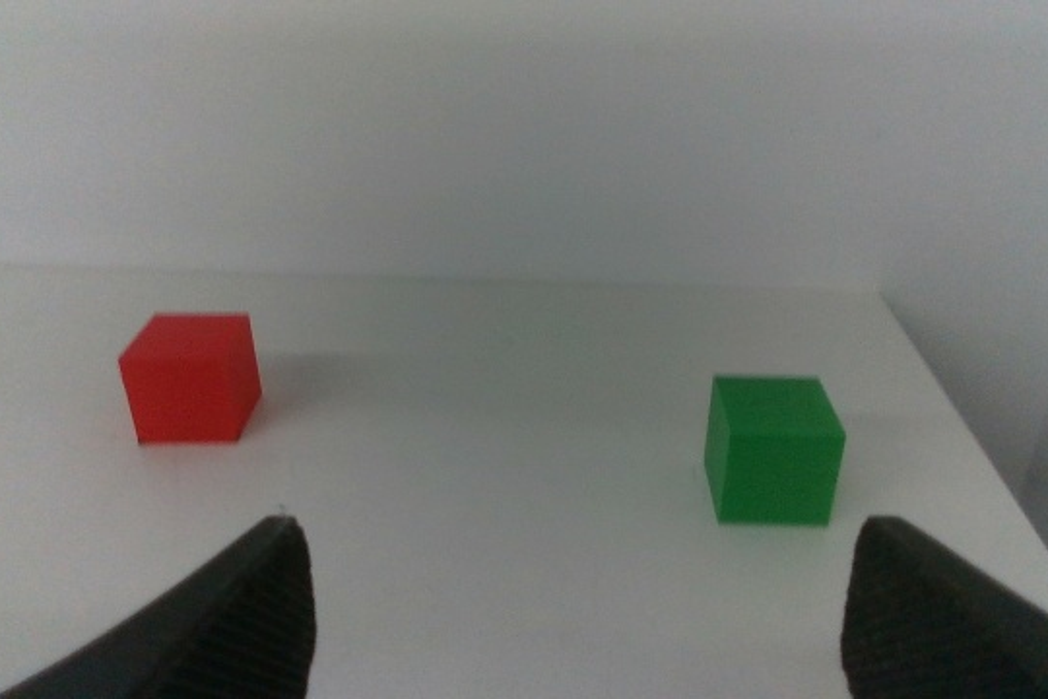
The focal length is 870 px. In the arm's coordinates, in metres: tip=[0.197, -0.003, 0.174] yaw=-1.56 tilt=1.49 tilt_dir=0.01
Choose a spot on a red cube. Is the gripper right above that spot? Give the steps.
Red cube: pixel (191, 379)
Where the gripper would land: below the image
Error right in the image ≈ -0.174 m
Error up in the image ≈ 0.293 m
Image right, in the arm's axes = (cos(yaw), sin(yaw)) = (cos(-1.56), sin(-1.56)) = (0.011, -1.000)
Image up, in the arm's axes = (-sin(yaw), cos(yaw)) = (1.000, 0.011)
Move = error right × image right + error up × image up = -0.174 × (0.011, -1.000) + 0.293 × (1.000, 0.011) = (0.291, 0.177) m
Target = tip + move = (0.197, -0.003) + (0.291, 0.177) = (0.488, 0.174) m
Length of the move = √(0.291² + 0.177²) = 0.341 m
Lined up (within 0.02 m)? 0.341 ≥ 0.02, so no
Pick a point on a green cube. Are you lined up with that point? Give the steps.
Green cube: pixel (775, 451)
Where the gripper would land: below the image
Error right in the image ≈ 0.097 m
Error up in the image ≈ 0.230 m
Image right, in the arm's axes = (cos(yaw), sin(yaw)) = (cos(-1.56), sin(-1.56)) = (0.011, -1.000)
Image up, in the arm's axes = (-sin(yaw), cos(yaw)) = (1.000, 0.011)
Move = error right × image right + error up × image up = 0.097 × (0.011, -1.000) + 0.230 × (1.000, 0.011) = (0.231, -0.094) m
Target = tip + move = (0.197, -0.003) + (0.231, -0.094) = (0.428, -0.097) m
Length of the move = √(0.231² + (-0.094)²) = 0.249 m
Lined up (within 0.02 m)? 0.249 ≥ 0.02, so no
